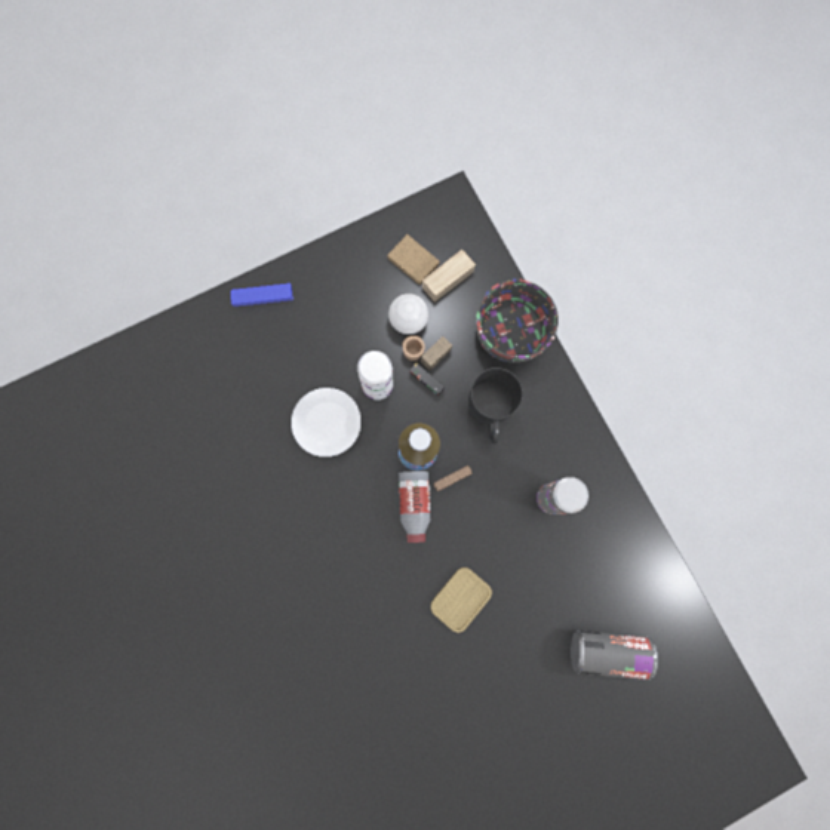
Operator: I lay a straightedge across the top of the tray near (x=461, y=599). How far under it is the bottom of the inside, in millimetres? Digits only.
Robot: 10
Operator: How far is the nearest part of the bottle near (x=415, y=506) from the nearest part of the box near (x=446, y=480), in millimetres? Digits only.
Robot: 9
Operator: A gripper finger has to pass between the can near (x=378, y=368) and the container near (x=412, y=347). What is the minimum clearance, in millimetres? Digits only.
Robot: 43
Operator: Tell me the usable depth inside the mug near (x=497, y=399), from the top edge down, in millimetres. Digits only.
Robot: 79
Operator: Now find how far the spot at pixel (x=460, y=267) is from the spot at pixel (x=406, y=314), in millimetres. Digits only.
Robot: 140
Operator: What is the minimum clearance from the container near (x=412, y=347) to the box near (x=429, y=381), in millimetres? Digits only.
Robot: 8
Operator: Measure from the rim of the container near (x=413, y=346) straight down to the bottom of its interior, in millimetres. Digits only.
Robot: 28
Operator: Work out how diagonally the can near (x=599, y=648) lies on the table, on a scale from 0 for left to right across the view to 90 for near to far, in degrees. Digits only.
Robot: 5
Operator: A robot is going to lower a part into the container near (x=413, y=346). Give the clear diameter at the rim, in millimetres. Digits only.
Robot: 29
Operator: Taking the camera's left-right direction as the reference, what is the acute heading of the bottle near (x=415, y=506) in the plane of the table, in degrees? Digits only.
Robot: 88
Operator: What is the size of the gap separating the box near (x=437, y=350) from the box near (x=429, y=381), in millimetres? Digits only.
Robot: 10
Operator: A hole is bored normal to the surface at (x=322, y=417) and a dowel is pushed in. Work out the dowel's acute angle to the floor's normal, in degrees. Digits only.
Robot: 0
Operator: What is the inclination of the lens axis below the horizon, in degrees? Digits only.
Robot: 80
